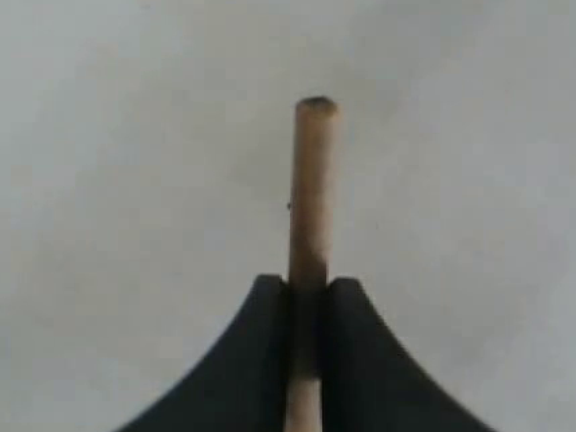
By my estimate, the chopstick located at column 316, row 188 is 11.1 cm from the camera.
The distance between the camera and the spot at pixel column 251, row 413 comes out to 7.4 cm.
The distance from the spot at pixel column 101, row 285 to the chopstick located at column 316, row 188 is 10.6 cm.
Out of the spot at pixel column 49, row 379 and the spot at pixel column 317, row 356, closest to the camera is the spot at pixel column 317, row 356.
From where the picture was taken, the spot at pixel column 376, row 52 is about 18.3 cm away.
